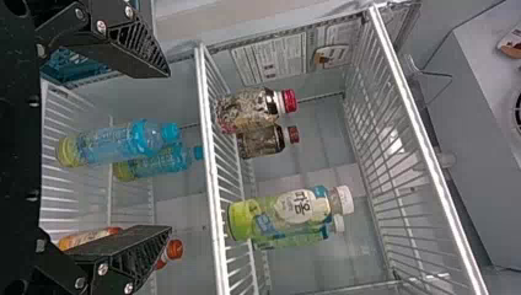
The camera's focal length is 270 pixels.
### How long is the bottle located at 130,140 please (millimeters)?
I make the bottle located at 130,140 about 202 mm.

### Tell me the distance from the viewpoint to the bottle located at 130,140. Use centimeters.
Close to 43.2 cm.

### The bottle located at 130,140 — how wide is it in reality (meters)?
0.058 m

